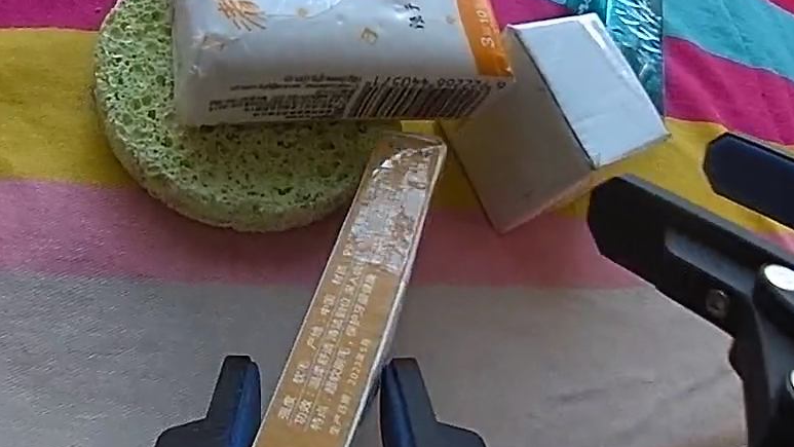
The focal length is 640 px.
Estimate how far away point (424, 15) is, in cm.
13.3
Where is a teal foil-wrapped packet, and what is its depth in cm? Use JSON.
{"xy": [626, 13], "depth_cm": 17.8}
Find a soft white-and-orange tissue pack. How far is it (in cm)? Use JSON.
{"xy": [317, 13], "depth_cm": 12.6}
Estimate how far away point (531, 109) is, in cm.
14.2
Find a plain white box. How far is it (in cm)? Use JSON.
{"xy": [564, 116], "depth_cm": 13.5}
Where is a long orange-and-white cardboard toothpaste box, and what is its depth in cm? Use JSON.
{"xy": [353, 301], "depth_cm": 11.9}
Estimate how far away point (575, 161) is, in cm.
13.5
